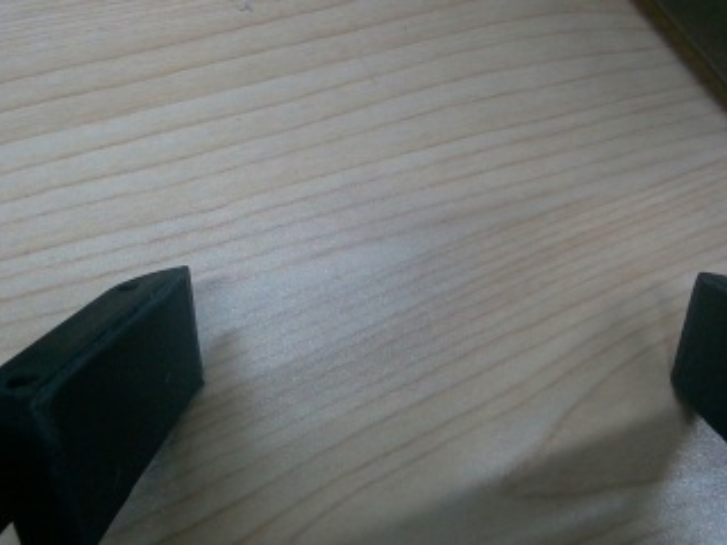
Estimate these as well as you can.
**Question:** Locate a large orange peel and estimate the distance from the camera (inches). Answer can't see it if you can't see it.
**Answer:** can't see it

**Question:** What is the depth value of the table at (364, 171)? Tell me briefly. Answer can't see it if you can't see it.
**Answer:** Around 4.7 inches.

